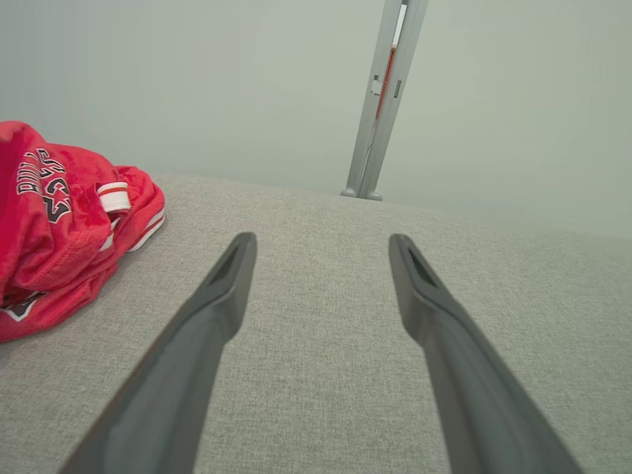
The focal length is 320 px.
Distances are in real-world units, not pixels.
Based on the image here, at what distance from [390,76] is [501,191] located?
1.351 ft

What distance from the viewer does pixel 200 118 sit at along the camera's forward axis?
0.686m

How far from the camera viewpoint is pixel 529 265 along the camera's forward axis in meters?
0.367

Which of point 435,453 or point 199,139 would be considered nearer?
point 435,453

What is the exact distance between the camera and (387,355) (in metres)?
0.237

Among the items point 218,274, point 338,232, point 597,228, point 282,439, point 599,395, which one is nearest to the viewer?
point 218,274

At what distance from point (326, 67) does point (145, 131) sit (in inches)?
16.46

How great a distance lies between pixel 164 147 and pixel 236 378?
65.7 cm

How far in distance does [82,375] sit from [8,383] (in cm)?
4.2

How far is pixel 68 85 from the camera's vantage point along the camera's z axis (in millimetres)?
636

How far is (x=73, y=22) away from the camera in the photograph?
57.3 centimetres

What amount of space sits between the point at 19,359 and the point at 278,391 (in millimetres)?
165

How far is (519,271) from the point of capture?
0.353 m

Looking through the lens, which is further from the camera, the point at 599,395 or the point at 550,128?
the point at 550,128

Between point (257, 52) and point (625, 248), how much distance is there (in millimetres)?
708

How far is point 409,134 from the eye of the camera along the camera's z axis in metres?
0.721

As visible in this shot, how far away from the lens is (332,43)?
24.26 inches

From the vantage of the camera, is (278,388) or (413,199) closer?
(278,388)

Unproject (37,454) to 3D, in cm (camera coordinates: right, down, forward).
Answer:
(-14.4, 11.3, 16.0)

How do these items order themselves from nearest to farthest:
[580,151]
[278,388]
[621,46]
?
1. [278,388]
2. [621,46]
3. [580,151]

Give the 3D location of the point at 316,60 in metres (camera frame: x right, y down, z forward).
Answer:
(0.003, -0.354, 0.633)

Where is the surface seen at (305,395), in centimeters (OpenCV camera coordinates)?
(-0.7, 10.1, 20.6)

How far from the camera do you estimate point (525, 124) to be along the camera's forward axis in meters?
0.713
